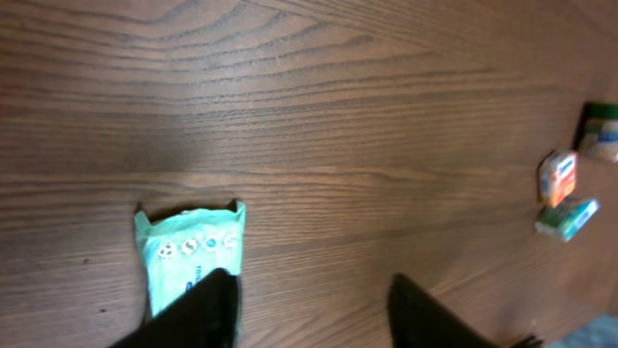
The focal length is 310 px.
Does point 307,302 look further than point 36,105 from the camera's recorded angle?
Yes

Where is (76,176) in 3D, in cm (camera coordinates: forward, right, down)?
(19.8, -14.9, 0.1)

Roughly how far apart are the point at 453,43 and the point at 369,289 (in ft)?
0.926

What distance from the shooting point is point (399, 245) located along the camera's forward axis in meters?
0.367

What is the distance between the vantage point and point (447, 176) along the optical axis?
375 mm

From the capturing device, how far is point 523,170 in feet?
1.503

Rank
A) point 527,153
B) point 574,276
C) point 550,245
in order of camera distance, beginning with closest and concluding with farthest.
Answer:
1. point 527,153
2. point 550,245
3. point 574,276

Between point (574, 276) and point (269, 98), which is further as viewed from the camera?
point (574, 276)

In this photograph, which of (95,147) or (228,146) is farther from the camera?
(228,146)

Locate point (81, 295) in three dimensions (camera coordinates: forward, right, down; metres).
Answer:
(0.218, -0.161, 0.085)

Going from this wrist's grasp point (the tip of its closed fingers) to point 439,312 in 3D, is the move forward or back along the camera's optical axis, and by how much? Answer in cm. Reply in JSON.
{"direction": "back", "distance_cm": 2.7}

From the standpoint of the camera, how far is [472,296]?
1.595 feet

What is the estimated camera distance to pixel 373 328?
0.387 meters

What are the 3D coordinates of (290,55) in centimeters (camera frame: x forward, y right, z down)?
(24.3, -1.6, -9.2)

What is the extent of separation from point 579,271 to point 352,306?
639 millimetres

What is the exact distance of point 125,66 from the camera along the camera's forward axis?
0.195 metres

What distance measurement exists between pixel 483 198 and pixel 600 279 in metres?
0.633

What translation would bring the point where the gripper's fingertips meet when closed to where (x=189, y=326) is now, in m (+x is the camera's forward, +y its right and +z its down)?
(-0.029, -0.025, -0.002)

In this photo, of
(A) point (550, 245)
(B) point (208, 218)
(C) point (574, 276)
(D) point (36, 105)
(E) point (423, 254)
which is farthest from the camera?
(C) point (574, 276)

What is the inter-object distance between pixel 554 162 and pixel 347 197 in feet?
1.215

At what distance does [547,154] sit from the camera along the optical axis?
1.566ft

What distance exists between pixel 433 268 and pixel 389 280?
7.6 centimetres

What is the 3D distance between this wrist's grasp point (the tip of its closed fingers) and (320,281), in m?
0.240

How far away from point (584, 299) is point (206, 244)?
941 millimetres

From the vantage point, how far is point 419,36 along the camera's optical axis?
29.9 centimetres

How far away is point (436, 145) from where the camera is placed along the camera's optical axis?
13.84 inches

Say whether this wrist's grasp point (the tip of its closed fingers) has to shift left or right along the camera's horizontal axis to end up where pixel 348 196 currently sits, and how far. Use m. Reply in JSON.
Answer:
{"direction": "right", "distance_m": 0.038}
